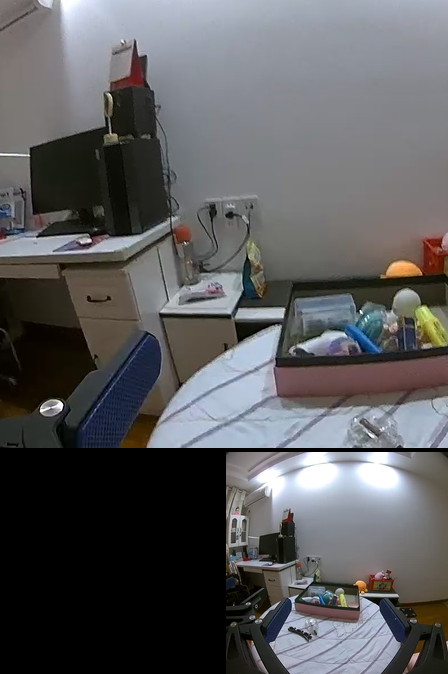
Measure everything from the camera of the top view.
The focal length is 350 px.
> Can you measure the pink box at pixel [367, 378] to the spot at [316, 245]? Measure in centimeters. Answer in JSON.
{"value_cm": 117.6}
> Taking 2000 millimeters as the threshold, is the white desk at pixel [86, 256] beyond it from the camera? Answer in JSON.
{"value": false}
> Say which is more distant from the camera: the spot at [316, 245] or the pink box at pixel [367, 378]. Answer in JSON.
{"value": "spot at [316, 245]"}
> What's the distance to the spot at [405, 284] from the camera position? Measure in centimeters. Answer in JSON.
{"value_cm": 53.0}
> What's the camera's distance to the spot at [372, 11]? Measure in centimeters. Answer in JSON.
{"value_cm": 121.6}
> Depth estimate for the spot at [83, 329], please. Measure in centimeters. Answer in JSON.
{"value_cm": 125.3}
